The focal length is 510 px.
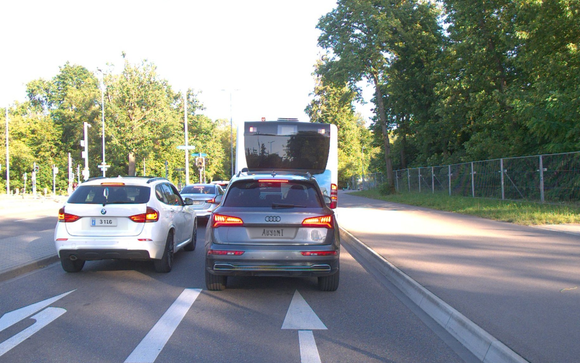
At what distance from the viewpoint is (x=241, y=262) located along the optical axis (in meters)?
6.49

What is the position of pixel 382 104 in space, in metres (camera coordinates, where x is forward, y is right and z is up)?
(48.45, 8.73, 6.94)

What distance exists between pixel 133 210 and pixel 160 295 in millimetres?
1396

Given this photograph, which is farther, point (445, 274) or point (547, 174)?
point (547, 174)

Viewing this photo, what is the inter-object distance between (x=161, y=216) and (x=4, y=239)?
6535mm

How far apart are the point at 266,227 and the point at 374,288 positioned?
200 centimetres

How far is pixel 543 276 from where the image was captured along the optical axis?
7.08m

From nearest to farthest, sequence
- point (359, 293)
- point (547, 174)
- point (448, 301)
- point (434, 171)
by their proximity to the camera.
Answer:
point (448, 301) → point (359, 293) → point (547, 174) → point (434, 171)

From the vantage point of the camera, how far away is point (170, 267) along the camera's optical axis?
27.4 ft

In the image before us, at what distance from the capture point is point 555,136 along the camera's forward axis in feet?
72.7

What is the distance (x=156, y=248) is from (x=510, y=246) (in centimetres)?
674

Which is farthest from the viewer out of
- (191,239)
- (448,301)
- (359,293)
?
(191,239)

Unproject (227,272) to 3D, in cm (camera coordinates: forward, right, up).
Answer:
(660, -81, -111)

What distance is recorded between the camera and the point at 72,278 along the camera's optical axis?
26.5 feet

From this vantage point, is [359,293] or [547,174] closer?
[359,293]

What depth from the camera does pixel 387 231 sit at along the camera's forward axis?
13503 mm

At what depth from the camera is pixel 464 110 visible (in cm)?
3446

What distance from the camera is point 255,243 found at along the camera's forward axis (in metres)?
6.49

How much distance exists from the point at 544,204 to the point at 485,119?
34.1 ft

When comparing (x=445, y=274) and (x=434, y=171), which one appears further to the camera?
(x=434, y=171)

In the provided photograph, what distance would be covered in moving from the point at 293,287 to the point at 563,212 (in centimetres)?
1154

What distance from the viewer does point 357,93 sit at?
41.0 meters

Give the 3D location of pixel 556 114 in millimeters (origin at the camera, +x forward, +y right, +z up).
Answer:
(18856, 9818, 2340)
